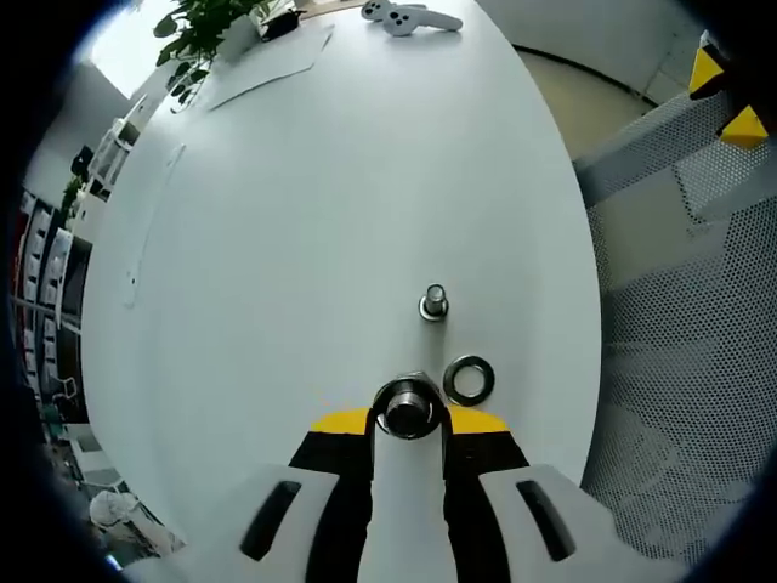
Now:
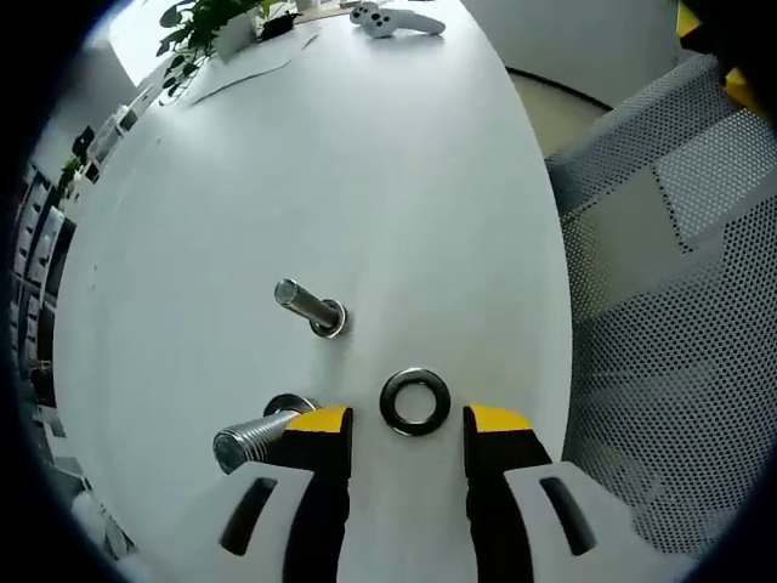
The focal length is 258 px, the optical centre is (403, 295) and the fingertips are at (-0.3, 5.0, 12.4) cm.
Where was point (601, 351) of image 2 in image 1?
[620, 321]
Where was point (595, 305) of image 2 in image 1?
[614, 278]
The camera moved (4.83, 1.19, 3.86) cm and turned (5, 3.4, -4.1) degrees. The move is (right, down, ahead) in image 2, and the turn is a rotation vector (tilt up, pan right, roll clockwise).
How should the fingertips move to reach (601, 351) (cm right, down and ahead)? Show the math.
In image 1: (620, 321)
Lens distortion: too large to triangulate
Depth by eye ≈ 13.9 cm
Right of the camera ≈ 14.0 cm
Down from the camera ≈ 3.9 cm
Offset = (right, down, depth) - fingertips = (14.0, 3.9, 13.9) - (-0.3, 5.0, 12.4) = (14.3, -1.1, 1.5) cm
Between the fingers? no
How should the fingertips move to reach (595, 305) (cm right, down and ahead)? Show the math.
In image 1: (614, 278)
Lens distortion: too large to triangulate
Depth by eye ≈ 15.0 cm
Right of the camera ≈ 14.0 cm
Down from the camera ≈ 0.7 cm
Offset = (right, down, depth) - fingertips = (14.0, 0.7, 15.0) - (-0.3, 5.0, 12.4) = (14.3, -4.3, 2.6) cm
Between the fingers? no
